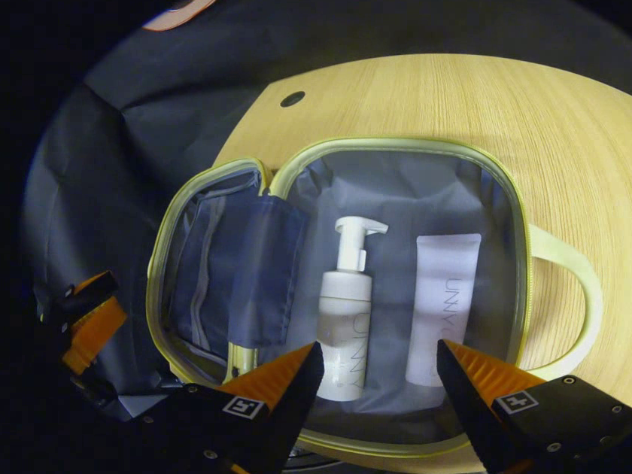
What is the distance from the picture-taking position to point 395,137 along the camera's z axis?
0.21 metres

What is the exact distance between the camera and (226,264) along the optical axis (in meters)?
0.29

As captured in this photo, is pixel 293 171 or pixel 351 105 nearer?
pixel 293 171

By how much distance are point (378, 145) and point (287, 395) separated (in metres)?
0.24

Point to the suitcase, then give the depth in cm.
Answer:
(409, 147), 20.1 cm

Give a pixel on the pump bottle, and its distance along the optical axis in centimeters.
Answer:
(347, 311), 18.8 centimeters

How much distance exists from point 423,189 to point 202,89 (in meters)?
0.65

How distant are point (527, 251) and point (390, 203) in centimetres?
15.7

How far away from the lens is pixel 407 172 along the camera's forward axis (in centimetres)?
22.6

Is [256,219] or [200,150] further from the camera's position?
[200,150]

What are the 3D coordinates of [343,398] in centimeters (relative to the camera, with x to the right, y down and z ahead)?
(1.4, 15.6, 16.4)

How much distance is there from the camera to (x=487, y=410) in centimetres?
5.0

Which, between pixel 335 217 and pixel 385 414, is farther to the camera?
pixel 335 217

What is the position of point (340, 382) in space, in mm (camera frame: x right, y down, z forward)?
(13, 136, 168)

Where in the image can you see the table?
(603, 191)

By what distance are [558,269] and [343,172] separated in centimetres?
27.1

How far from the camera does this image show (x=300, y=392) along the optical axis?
99mm

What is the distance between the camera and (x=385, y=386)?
18.4 centimetres

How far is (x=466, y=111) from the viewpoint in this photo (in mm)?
254

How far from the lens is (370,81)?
0.35 meters
